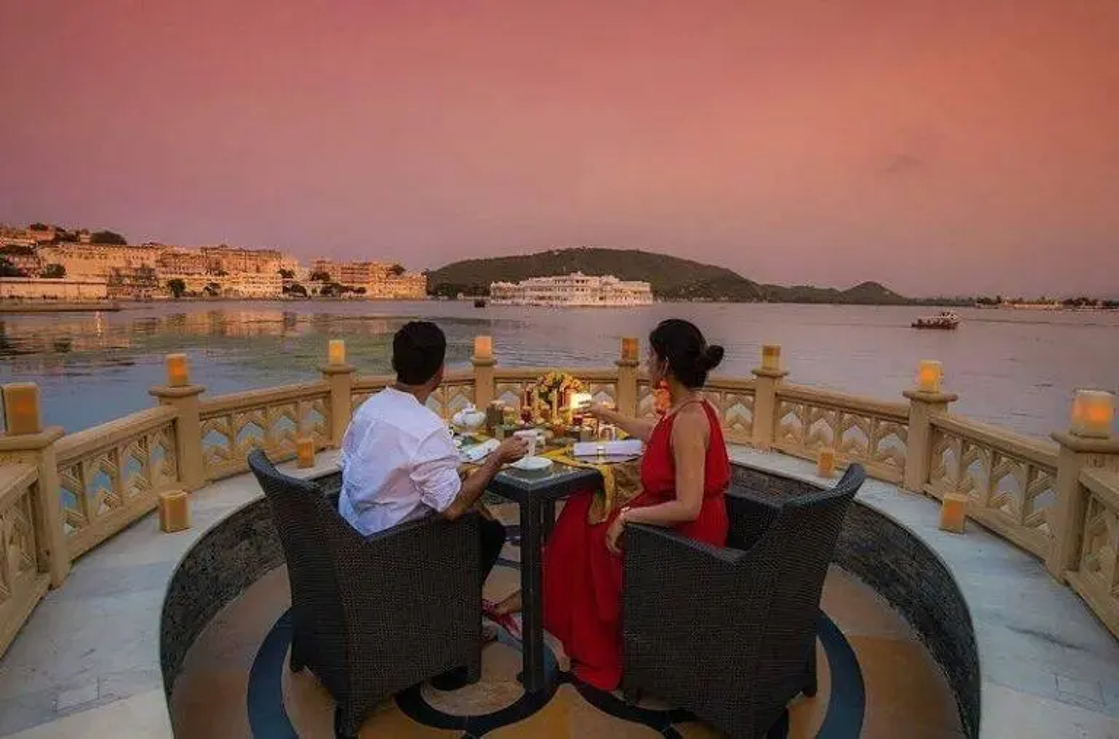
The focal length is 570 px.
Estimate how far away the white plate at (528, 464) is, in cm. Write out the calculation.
Opposite edges: (508, 465), (553, 465)
Real span: about 20.6 cm
Span in pixels = 553 - 508 = 45 px
Depth = focal length * real span / span in pixels = 570 * 20.6 / 45 = 260.9 cm
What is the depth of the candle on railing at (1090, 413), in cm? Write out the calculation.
Opposite edges: (1092, 389), (1092, 437)
Real span: about 23.7 cm
Span in pixels = 437 - 389 = 48 px
Depth = focal length * real span / span in pixels = 570 * 23.7 / 48 = 281.4 cm
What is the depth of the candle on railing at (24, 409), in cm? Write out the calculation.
Opposite edges: (21, 382), (21, 435)
Real span: about 24.3 cm
Span in pixels = 435 - 382 = 53 px
Depth = focal length * real span / span in pixels = 570 * 24.3 / 53 = 261.3 cm
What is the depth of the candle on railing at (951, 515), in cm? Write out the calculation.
Opposite edges: (955, 492), (951, 532)
Real span: about 24.8 cm
Span in pixels = sqrt((955 - 951)^2 + (532 - 492)^2) = 40 px
Depth = focal length * real span / span in pixels = 570 * 24.8 / 40 = 353.4 cm
